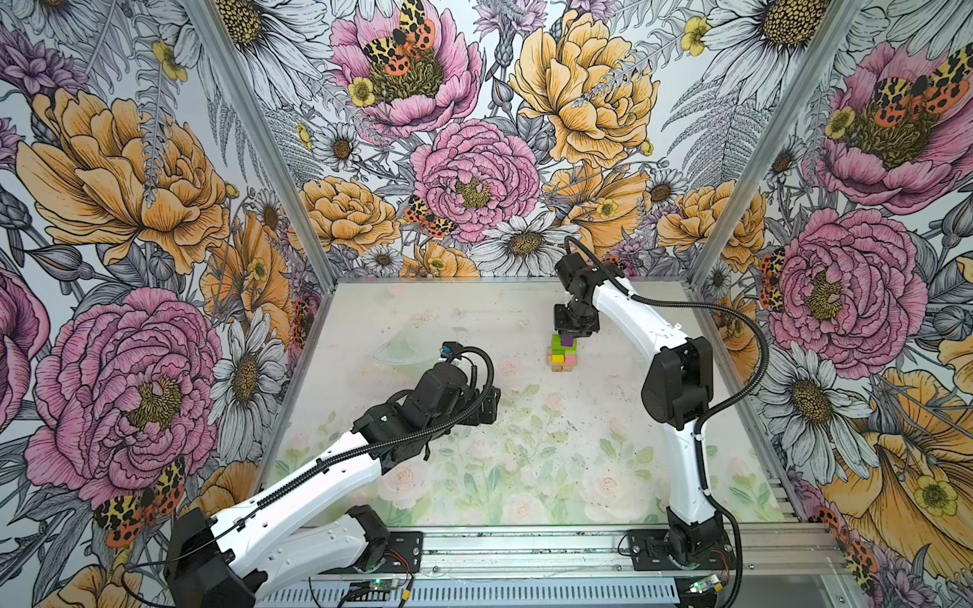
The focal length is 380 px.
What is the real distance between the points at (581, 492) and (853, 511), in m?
0.511
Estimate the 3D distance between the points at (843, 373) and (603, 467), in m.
0.508
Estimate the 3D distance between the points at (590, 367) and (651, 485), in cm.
31.2
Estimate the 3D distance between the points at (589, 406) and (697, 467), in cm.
35.2
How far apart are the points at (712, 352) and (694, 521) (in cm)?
29.7
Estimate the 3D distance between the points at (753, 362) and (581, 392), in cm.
46.5
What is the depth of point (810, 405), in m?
0.829
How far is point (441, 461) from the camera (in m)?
0.870
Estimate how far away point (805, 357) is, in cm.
84.0
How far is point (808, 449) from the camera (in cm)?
83.7
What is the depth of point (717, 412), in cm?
57.0
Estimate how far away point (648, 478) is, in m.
0.849
